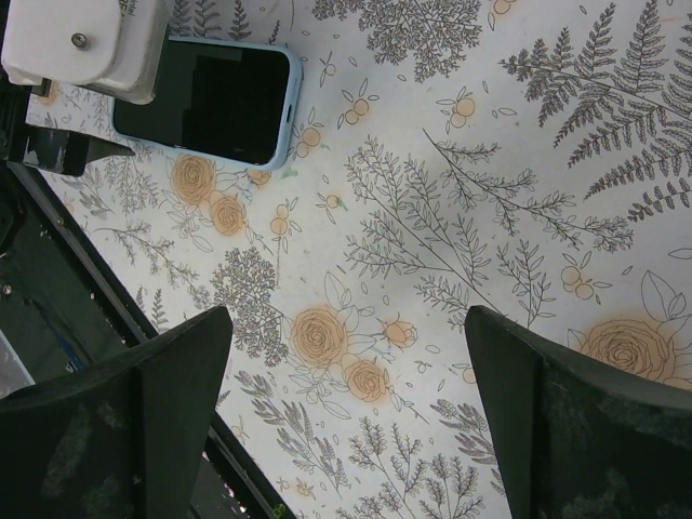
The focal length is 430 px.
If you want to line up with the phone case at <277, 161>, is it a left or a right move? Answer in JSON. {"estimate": "left"}
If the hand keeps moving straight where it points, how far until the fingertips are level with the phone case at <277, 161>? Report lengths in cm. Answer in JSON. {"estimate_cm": 14.1}
